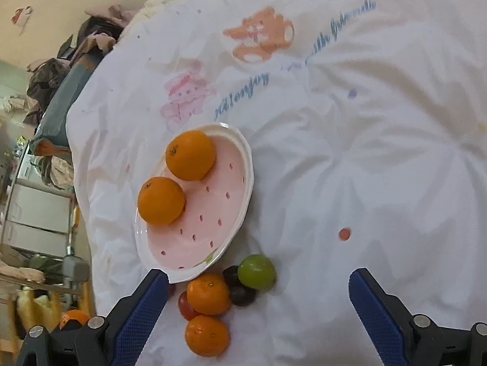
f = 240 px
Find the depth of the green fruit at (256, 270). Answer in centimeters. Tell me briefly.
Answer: 19.9 centimeters.
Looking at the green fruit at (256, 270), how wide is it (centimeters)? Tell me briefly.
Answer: 3.3 centimeters or so.
